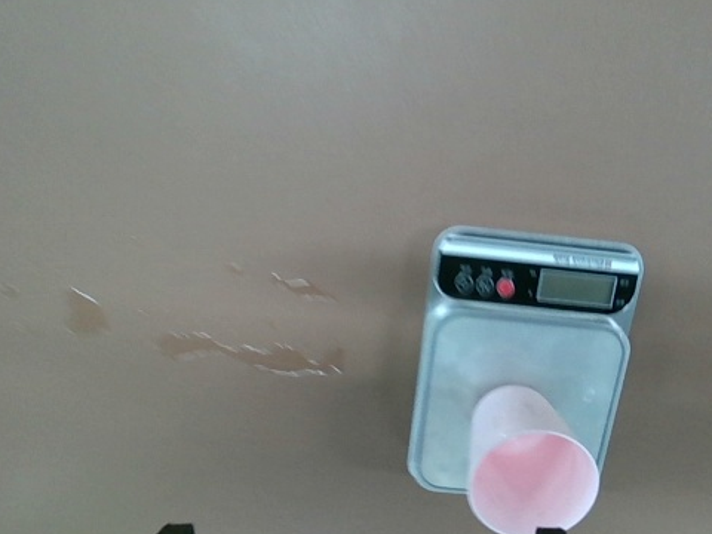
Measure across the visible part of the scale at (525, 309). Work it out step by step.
Real span ≈ 14.4 cm
Opposite edges: (420, 354), (623, 378)
Span in pixels = √((623 - 420)² + (378 - 354)²) = 204 px
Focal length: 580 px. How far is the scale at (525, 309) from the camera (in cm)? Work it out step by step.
Depth = focal length × real span / span in pixels = 580 × 14.4 / 204 = 40.9 cm
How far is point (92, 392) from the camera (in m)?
0.444
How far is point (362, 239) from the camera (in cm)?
40.9
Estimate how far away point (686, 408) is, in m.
0.452
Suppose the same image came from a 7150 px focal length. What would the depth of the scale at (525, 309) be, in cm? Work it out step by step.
Depth = focal length × real span / span in pixels = 7150 × 14.4 / 204 = 504.7 cm
